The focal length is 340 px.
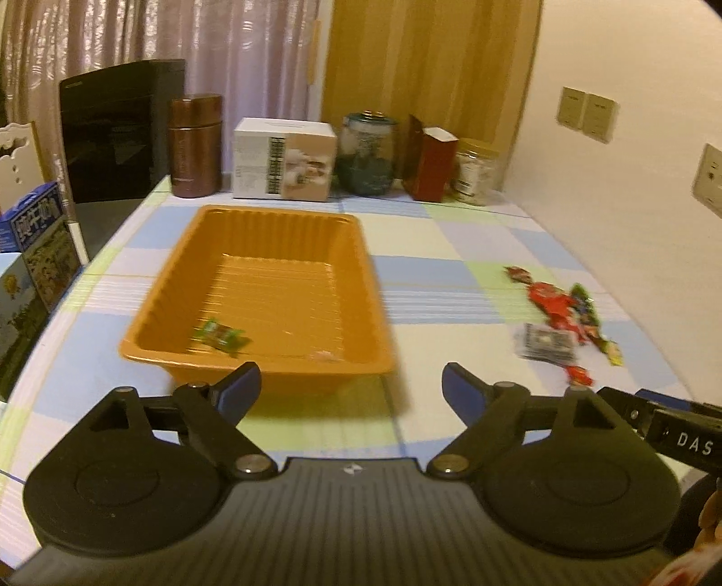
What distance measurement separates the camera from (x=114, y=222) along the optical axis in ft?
2.538

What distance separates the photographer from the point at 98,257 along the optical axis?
15.33 inches

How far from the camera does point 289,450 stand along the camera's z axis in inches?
9.29

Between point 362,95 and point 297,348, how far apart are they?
1.902 ft

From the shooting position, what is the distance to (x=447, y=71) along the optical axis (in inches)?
24.87

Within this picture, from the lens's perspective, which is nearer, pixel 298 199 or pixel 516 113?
pixel 298 199

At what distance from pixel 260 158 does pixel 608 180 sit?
2.142 ft

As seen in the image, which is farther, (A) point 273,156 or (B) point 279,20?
(B) point 279,20

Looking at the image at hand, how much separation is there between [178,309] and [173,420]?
0.798ft

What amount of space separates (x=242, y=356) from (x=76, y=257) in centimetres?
82.4

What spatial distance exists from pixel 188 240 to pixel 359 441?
271mm

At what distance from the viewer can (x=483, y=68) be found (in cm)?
63.1

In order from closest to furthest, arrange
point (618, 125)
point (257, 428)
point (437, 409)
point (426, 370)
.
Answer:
1. point (257, 428)
2. point (437, 409)
3. point (426, 370)
4. point (618, 125)

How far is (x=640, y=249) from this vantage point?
0.416 meters

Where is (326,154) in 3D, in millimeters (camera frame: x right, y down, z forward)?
(-46, -235, 571)

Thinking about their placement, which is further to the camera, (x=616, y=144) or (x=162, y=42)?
(x=162, y=42)

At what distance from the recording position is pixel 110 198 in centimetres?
73.3

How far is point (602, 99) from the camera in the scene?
442 mm

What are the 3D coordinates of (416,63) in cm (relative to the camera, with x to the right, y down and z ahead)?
(14.2, -49.0, 61.5)

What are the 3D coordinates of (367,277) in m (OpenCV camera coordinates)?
(0.016, -0.008, 0.333)

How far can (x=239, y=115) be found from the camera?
52.92 inches

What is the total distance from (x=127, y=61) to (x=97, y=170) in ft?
2.733

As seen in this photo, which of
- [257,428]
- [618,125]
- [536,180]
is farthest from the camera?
[536,180]
